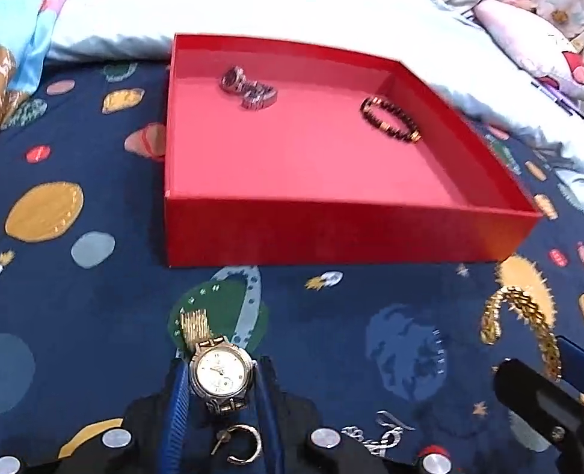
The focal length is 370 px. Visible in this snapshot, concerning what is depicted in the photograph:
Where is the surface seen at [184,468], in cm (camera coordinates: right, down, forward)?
(-3.9, 9.1, 11.9)

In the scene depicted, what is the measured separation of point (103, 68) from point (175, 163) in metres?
0.20

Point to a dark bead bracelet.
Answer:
[390,119]

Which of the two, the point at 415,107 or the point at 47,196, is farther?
the point at 415,107

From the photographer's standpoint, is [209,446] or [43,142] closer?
[209,446]

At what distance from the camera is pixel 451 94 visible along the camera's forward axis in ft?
1.36

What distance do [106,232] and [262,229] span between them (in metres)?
0.09

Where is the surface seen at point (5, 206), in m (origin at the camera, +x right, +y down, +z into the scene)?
(-0.178, -0.024, 0.182)

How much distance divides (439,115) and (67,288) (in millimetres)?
329

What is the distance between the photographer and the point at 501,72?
25.41 inches

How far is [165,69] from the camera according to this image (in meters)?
0.34

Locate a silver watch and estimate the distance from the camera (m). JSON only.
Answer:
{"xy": [248, 88], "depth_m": 0.311}

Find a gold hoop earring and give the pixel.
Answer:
[245,444]

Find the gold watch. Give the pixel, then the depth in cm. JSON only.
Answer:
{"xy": [222, 373], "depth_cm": 11.2}

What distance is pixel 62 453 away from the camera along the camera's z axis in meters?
0.11

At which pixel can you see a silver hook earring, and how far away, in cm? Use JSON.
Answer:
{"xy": [395, 435], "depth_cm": 15.0}

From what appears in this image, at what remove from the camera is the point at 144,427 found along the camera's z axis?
0.07 m

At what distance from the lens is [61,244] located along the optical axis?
0.17 metres

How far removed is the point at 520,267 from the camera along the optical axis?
0.835ft

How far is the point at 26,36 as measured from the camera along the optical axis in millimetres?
248

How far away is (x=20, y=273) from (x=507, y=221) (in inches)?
11.31

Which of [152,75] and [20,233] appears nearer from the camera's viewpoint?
[20,233]

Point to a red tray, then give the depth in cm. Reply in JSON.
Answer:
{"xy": [339, 233], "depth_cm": 18.5}
